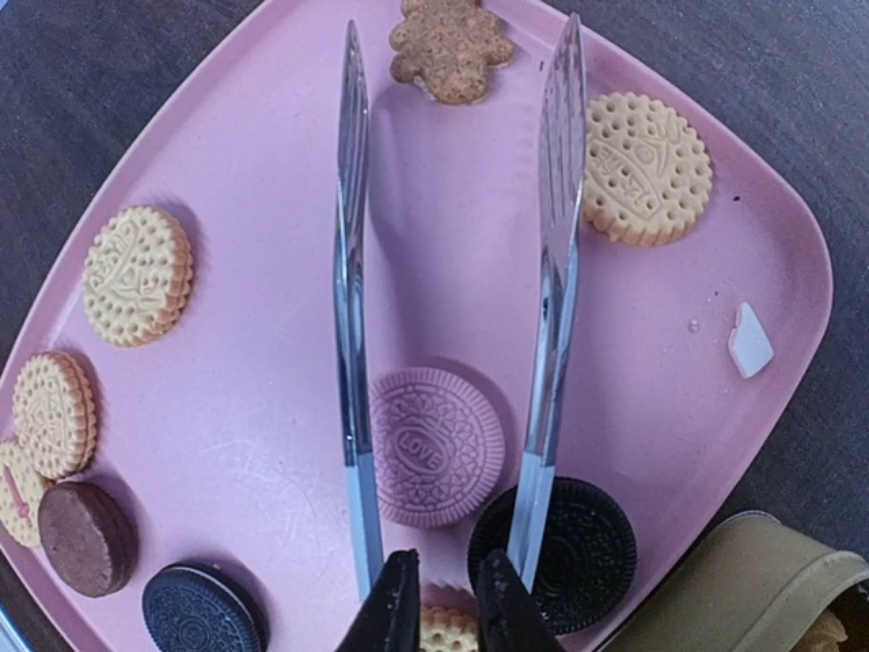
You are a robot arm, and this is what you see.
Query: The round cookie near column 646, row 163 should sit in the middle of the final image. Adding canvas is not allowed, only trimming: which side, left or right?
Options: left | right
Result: left
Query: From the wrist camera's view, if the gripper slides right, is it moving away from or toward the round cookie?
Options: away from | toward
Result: toward
